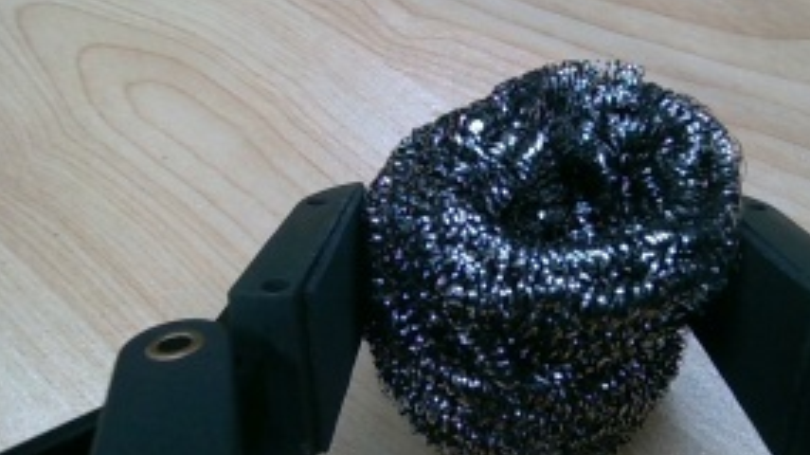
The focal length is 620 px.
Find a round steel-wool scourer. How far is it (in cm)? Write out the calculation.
Location: (552, 200)
Opposite edges: (433, 445), (639, 68)
Size in pixels = √((639 - 433)² + (445 - 68)²) = 430 px
True size ≈ 6.1 cm
Depth = focal length · true size / size in pixels = 620 · 6.1 / 430 = 8.8 cm
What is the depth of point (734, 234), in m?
0.081
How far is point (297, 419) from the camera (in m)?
0.073
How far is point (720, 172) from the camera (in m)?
0.081
